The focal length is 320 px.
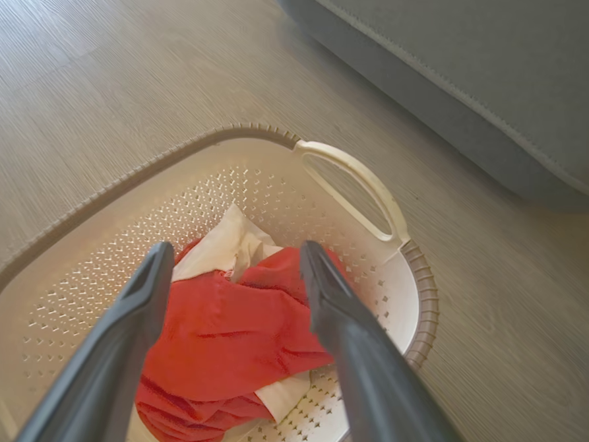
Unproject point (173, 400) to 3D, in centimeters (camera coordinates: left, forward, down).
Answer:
(10.6, 27.6, 15.9)

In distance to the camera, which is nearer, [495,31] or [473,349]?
[495,31]

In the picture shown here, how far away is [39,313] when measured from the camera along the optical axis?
22.8 cm

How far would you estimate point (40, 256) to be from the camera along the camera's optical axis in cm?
20.8

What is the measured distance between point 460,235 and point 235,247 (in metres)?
0.315

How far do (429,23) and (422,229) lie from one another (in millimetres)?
242

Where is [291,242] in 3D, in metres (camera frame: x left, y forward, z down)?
(0.004, 0.352, 0.023)

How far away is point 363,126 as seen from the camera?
0.510m

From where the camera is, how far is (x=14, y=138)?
39.7 centimetres

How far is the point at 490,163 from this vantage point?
0.400 meters

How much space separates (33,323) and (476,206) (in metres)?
0.532

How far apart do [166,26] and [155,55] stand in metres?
0.076

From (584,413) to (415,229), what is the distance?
0.891ft

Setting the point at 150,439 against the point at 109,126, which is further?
the point at 109,126

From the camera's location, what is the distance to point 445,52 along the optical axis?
349 millimetres

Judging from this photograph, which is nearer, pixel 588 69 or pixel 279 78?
pixel 588 69

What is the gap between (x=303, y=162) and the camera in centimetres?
27.5

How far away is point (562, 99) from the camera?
0.303 metres

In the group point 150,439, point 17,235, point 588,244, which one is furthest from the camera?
point 588,244

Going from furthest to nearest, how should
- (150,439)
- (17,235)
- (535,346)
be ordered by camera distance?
(535,346)
(17,235)
(150,439)

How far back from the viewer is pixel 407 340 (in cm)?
24.5

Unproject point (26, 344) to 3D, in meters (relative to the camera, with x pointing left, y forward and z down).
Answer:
(0.203, 0.219, 0.096)

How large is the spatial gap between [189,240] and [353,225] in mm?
171
